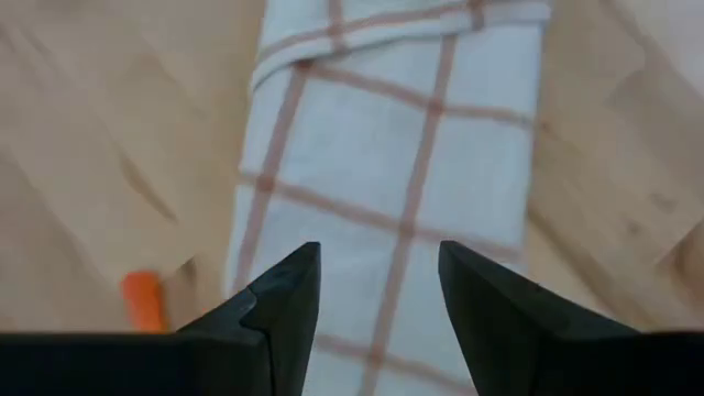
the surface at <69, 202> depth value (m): 0.184
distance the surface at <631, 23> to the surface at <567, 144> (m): 0.088
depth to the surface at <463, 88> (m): 0.173
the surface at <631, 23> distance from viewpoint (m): 0.210
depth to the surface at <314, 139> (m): 0.171
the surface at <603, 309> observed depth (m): 0.184
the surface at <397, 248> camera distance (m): 0.167
